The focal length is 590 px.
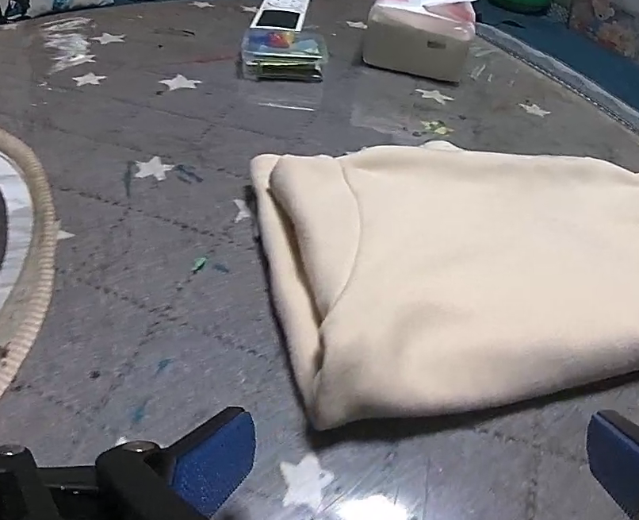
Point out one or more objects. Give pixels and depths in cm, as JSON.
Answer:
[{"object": "tissue box", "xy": [419, 37], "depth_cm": 45.2}]

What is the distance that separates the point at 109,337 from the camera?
22.5 centimetres

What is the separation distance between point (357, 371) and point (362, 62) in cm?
35.4

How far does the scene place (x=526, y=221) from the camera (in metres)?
0.28

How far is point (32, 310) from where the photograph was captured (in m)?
0.23

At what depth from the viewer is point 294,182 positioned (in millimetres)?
270

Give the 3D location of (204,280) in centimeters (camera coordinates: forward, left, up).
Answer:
(25.6, 5.1, -0.9)

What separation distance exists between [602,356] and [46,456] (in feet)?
0.70

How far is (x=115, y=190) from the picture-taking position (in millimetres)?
301

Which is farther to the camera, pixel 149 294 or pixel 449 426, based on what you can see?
pixel 149 294

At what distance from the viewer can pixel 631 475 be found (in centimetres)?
10.7

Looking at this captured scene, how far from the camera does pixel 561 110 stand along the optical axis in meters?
0.47

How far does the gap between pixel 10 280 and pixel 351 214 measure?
0.524ft

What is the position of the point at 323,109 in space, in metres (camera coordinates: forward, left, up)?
(0.401, -0.001, 0.104)

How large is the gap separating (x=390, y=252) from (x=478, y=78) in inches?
12.54

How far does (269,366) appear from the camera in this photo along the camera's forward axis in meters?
0.22

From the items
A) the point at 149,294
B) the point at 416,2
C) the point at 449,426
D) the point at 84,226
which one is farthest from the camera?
the point at 416,2

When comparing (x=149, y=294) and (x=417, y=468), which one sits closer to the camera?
(x=417, y=468)
